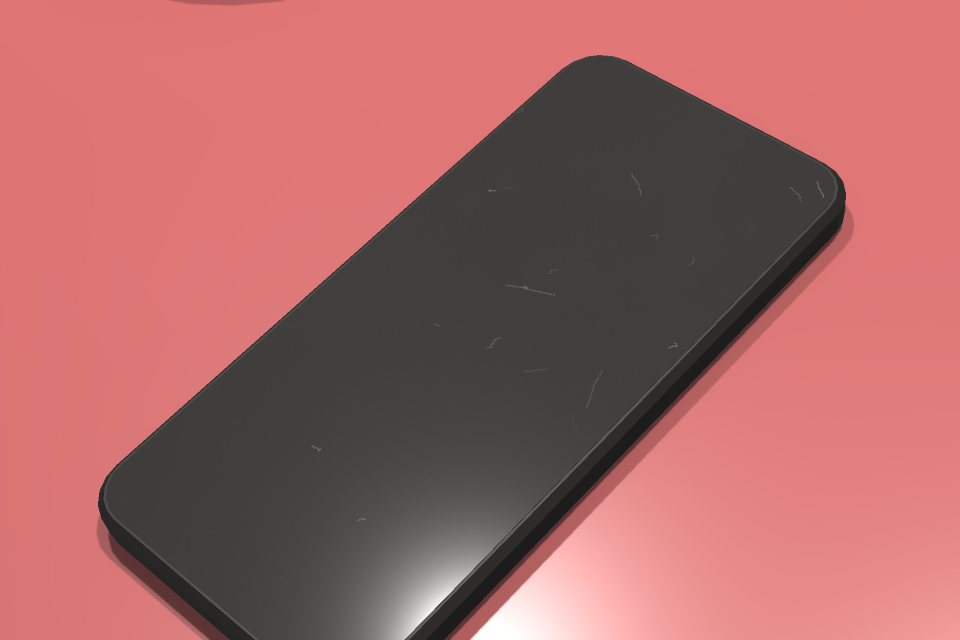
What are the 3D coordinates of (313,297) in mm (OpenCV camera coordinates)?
(-32, -4, 333)

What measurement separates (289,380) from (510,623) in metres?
0.063

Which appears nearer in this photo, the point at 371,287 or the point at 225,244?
the point at 371,287

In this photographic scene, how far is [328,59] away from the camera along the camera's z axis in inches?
15.16

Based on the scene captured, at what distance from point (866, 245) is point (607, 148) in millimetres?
54

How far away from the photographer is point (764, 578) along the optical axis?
292mm

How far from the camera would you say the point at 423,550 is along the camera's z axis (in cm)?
29.5

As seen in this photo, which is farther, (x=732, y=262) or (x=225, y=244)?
(x=225, y=244)

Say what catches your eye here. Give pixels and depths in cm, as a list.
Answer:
- phone (472, 365): 31.7 cm

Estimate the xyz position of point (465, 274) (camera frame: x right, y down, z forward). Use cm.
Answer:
(-0.3, -0.9, 33.1)

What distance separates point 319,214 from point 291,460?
0.066 meters

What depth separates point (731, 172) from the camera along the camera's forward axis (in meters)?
0.338

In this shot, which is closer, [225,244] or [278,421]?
[278,421]

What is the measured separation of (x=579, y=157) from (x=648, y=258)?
0.099 ft

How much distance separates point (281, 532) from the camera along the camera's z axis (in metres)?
0.301

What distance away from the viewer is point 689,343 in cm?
31.4

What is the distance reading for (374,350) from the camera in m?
0.323

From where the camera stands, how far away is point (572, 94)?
35.6 centimetres
